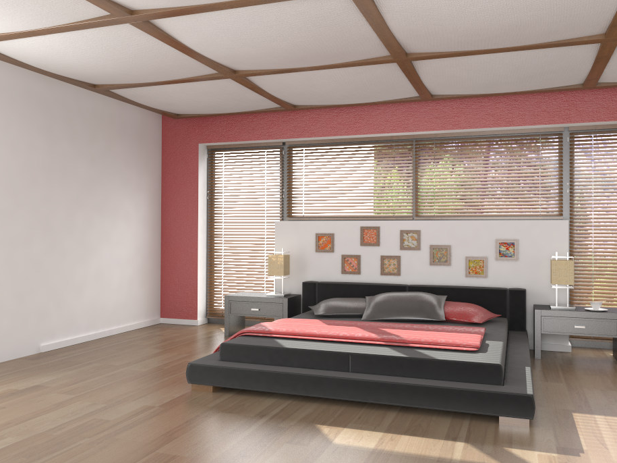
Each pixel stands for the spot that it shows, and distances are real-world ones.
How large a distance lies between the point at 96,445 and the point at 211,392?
3.57ft

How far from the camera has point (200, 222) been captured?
6.95m

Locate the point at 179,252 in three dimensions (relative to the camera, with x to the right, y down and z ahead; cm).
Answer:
(-151, 25, 697)

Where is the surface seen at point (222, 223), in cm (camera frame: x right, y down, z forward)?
(-101, -10, 705)

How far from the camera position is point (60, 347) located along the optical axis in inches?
215

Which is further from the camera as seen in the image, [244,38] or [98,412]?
[244,38]

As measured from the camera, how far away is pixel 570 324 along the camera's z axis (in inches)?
201

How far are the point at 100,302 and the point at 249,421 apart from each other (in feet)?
10.5

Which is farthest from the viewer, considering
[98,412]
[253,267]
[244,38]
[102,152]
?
[253,267]

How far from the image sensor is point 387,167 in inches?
252

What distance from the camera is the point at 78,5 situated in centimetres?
340

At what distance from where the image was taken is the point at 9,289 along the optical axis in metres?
4.93

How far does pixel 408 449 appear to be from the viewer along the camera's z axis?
2.99 meters

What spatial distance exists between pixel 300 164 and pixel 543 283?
2820 millimetres

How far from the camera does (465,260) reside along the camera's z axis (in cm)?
581

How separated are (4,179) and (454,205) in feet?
13.7

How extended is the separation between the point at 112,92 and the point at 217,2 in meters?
2.57

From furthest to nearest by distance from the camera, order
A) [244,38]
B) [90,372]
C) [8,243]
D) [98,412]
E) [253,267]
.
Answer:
1. [253,267]
2. [8,243]
3. [90,372]
4. [244,38]
5. [98,412]

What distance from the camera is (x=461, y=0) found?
3.27 meters

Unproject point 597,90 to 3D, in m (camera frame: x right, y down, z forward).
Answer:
(2.65, -1.30, 5.54)

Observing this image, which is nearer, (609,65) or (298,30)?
(298,30)

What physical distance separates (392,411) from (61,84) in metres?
4.15

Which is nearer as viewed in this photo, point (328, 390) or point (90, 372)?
point (328, 390)
